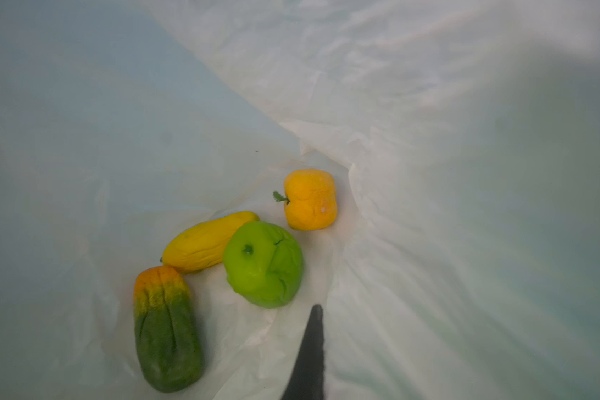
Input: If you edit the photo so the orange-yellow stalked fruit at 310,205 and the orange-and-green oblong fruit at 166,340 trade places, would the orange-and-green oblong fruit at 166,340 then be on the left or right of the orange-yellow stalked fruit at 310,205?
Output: Right
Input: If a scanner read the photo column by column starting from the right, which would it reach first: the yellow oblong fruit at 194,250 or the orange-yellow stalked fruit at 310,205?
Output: The orange-yellow stalked fruit
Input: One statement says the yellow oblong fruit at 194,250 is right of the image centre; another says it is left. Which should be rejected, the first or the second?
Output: The first
